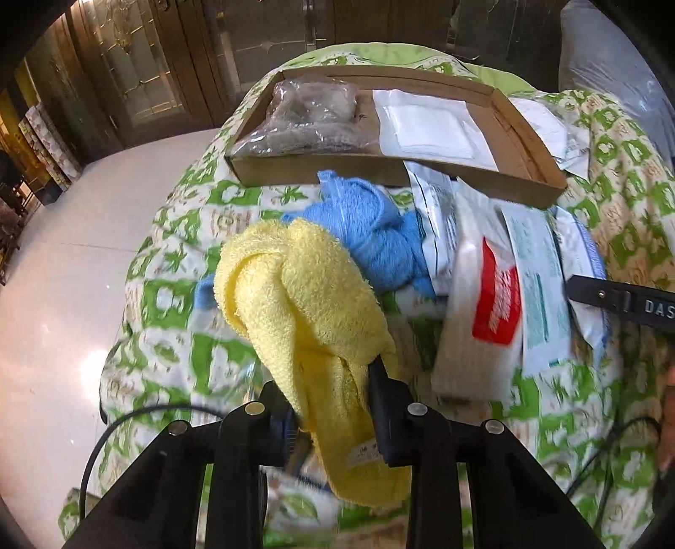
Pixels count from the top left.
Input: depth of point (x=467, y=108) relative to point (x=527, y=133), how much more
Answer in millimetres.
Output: 57 millimeters
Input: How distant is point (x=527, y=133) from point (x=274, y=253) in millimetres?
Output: 313 millimeters
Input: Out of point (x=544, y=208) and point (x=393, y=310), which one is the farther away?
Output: point (x=544, y=208)
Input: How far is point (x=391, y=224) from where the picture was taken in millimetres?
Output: 143 millimeters
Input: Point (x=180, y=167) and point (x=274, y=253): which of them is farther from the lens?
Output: point (x=180, y=167)
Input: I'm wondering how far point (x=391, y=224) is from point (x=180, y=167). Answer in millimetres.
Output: 1249 millimeters
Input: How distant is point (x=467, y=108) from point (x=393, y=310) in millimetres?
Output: 305 millimeters
